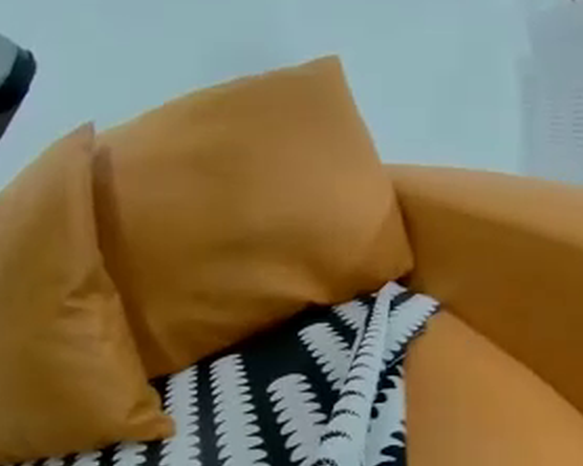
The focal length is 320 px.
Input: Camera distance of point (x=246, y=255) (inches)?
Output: About 16.9 in.
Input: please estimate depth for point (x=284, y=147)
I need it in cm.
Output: It's 45.2 cm away.
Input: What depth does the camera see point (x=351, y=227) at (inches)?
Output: Roughly 17.8 in.
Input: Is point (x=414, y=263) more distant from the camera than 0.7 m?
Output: Nope
